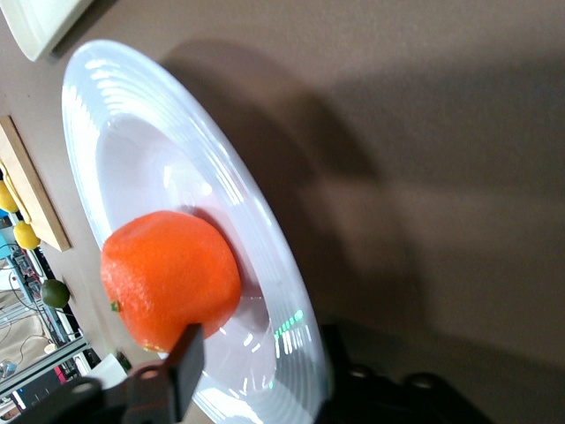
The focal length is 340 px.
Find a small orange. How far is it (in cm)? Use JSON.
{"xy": [171, 276], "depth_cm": 14.4}
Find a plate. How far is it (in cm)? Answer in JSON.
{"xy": [147, 150], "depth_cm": 18.3}
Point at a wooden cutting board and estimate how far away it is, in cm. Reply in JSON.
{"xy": [14, 156], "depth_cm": 56.7}
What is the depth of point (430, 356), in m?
0.118
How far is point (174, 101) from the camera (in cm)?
11.4
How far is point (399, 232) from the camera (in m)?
0.109
